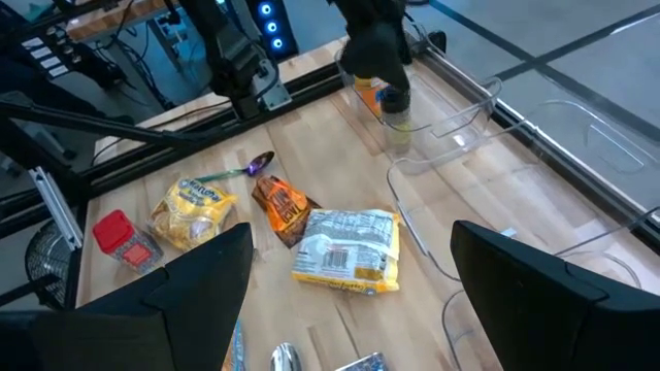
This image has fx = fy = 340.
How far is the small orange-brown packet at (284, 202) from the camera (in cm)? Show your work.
Actual size ≈ 6.5 cm
Opposite edges: (269, 222), (295, 189)
Apparent size = √((295 - 269)² + (222 - 189)²) = 42 px
Depth = focal length × actual size / apparent size = 340 × 6.5 / 42 = 52.6 cm
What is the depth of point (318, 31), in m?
2.59
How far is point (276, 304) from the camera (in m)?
0.44
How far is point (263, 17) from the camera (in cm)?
212.4
